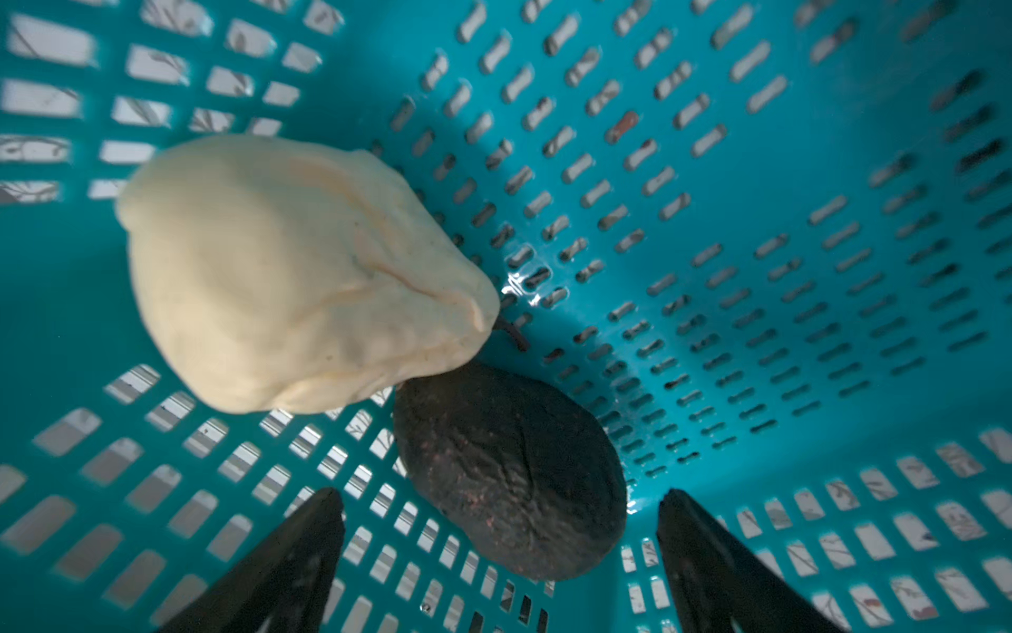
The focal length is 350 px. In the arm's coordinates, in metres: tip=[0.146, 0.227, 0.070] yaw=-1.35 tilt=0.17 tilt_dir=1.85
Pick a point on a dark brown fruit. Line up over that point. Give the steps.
Dark brown fruit: pixel (507, 453)
Spot straight below the gripper: (503, 485)
Offset right in the image ≈ 0.000 m
Offset up in the image ≈ 0.006 m
Image right, in the arm's axes = (cos(yaw), sin(yaw)) = (cos(-1.35), sin(-1.35)) = (0.219, -0.976)
Image up, in the arm's axes = (-sin(yaw), cos(yaw)) = (0.976, 0.219)
Move = offset right * image right + offset up * image up = 0.000 * (0.219, -0.976) + 0.006 * (0.976, 0.219) = (0.006, 0.001) m
New position = tip + move = (0.146, 0.227) + (0.006, 0.001) = (0.152, 0.228) m
Length of the move = sqrt(0.006^2 + 0.001^2) = 0.006 m
Already lined up (within 0.02 m)? 0.006 < 0.02, so yes
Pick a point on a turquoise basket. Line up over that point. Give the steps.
Turquoise basket: pixel (718, 181)
Spot straight below the gripper: (503, 485)
Offset right in the image ≈ 0.054 m
Offset up in the image ≈ 0.072 m
Image right, in the arm's axes = (cos(yaw), sin(yaw)) = (cos(-1.35), sin(-1.35)) = (0.219, -0.976)
Image up, in the arm's axes = (-sin(yaw), cos(yaw)) = (0.976, 0.219)
Move = offset right * image right + offset up * image up = 0.054 * (0.219, -0.976) + 0.072 * (0.976, 0.219) = (0.082, -0.037) m
New position = tip + move = (0.146, 0.227) + (0.082, -0.037) = (0.228, 0.190) m
Length of the move = sqrt(0.082^2 + (-0.037)^2) = 0.090 m
Already lined up (within 0.02 m)? 0.090 >= 0.02, so no
